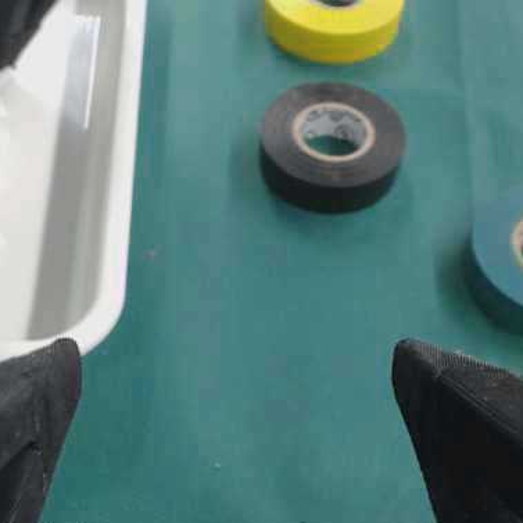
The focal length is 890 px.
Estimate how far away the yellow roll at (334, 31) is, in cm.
45.9
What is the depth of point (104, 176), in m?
0.364
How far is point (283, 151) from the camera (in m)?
0.400
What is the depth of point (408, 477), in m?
0.335
